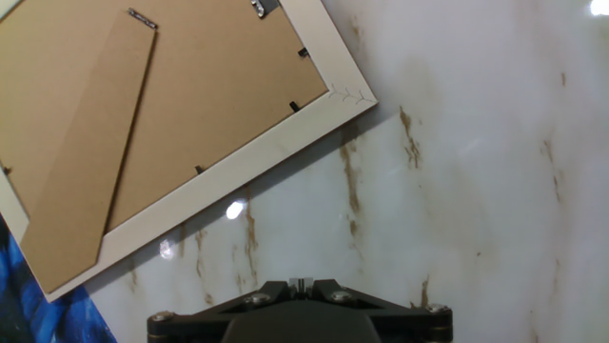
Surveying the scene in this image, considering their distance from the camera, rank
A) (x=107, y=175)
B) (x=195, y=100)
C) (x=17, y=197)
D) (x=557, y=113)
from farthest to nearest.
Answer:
(x=17, y=197) → (x=107, y=175) → (x=195, y=100) → (x=557, y=113)

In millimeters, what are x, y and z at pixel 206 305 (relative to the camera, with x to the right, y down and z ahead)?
(-86, 118, 370)

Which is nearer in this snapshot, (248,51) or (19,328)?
(248,51)

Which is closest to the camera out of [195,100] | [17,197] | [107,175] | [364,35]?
[364,35]

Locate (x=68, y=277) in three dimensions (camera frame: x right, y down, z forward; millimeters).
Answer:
(-214, 99, 387)

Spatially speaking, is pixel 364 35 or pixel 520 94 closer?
pixel 520 94

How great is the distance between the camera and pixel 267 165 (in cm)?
32.5

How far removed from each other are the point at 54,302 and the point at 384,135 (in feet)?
1.14

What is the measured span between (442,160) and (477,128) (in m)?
0.03

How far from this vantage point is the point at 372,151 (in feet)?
1.04

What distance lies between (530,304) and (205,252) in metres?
0.25

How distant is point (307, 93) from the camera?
12.40 inches

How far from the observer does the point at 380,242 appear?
12.72 inches

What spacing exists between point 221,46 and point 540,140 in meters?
0.24

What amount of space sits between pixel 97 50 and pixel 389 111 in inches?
9.78

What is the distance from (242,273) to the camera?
35.8 cm

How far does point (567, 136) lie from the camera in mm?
281

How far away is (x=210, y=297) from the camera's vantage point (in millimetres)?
368

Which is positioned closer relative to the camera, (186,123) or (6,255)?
(186,123)

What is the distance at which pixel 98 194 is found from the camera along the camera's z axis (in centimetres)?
37.2

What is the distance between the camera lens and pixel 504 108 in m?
0.29

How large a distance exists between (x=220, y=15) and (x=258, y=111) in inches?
3.13

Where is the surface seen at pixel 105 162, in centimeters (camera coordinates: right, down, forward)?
(-17.2, -0.4, 36.7)
